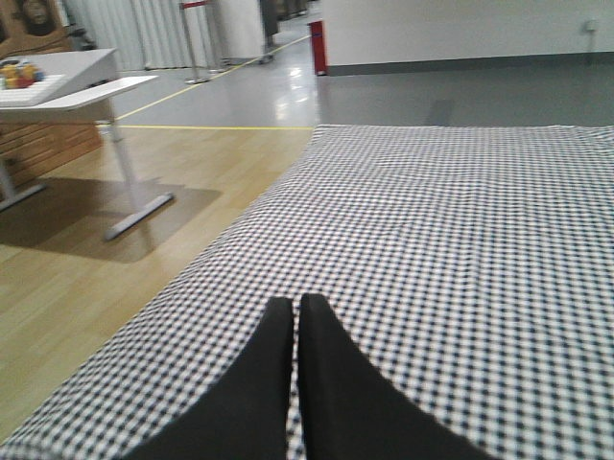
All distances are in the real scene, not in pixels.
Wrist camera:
The vector from point (327, 257) to point (368, 264) has a length of 0.10m.
The vector from point (404, 226) to point (86, 245) has a length of 1.77m.
The vector from point (76, 231) to point (196, 216) has a length of 0.62m.
The photo places point (327, 257) at a depth of 0.99m.
Relative to the camera, point (76, 231) sits at a depth of 2.46m.
The distance from the camera to point (404, 226) is 1.06m.
